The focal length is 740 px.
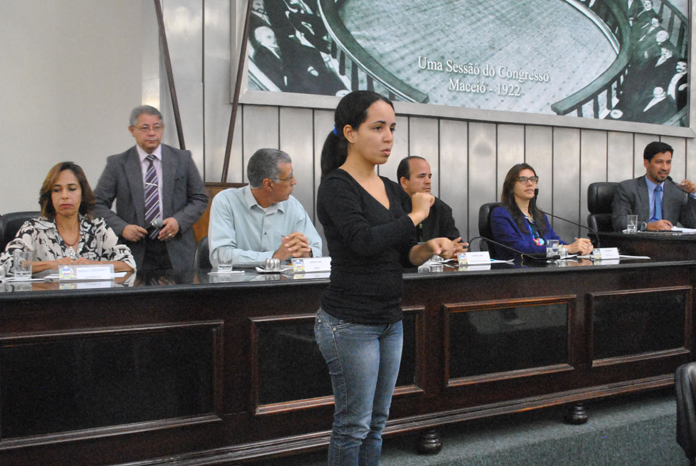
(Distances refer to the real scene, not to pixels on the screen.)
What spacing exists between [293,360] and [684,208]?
3.12m

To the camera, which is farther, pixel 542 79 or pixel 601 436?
pixel 542 79

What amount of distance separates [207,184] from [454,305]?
63.9 inches

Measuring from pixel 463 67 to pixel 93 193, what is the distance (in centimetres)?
267

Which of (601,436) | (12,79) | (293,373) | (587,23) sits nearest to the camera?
(293,373)

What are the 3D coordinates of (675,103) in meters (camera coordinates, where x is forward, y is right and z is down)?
(5.54, 2.53, -1.00)

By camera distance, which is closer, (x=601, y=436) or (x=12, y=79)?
(x=601, y=436)

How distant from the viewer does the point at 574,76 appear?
511 centimetres

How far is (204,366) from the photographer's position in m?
2.28

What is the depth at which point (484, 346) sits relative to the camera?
276cm

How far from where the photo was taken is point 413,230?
1.69 meters

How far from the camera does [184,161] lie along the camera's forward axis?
3551 mm

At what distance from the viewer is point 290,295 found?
94.5 inches

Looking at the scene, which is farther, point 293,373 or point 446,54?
point 446,54

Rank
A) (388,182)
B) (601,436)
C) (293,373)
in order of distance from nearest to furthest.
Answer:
(388,182) → (293,373) → (601,436)

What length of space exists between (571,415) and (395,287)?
1.55 m

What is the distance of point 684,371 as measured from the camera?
7.54 ft

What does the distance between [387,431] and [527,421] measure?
755 millimetres

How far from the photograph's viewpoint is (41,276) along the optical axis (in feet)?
8.04

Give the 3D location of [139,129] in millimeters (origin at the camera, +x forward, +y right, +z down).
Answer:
(3409, -937, -467)

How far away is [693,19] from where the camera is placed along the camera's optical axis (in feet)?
18.3

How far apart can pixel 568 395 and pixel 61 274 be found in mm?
1971

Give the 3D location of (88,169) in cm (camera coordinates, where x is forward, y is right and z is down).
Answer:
(447, -152, -37)
